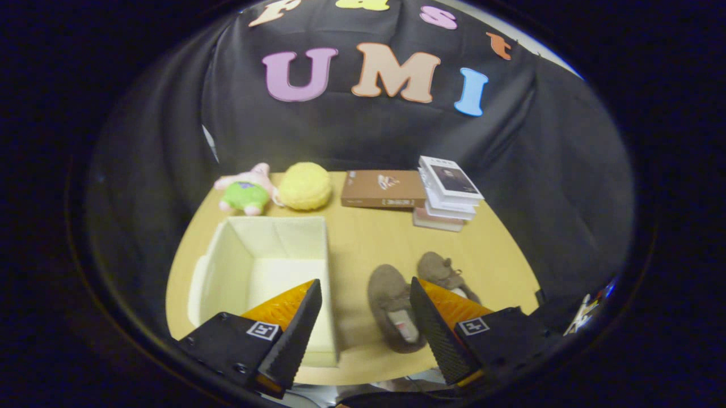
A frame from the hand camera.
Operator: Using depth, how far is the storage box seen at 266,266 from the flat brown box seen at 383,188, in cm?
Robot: 41.9 cm.
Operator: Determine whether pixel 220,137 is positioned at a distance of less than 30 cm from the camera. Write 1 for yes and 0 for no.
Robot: 0
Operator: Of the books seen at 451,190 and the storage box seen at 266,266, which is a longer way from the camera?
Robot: The books.
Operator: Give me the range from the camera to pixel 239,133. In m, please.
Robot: 0.653 m.
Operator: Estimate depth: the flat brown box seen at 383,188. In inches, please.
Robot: 22.7 in.
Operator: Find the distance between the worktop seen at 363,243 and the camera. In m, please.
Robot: 0.467 m.
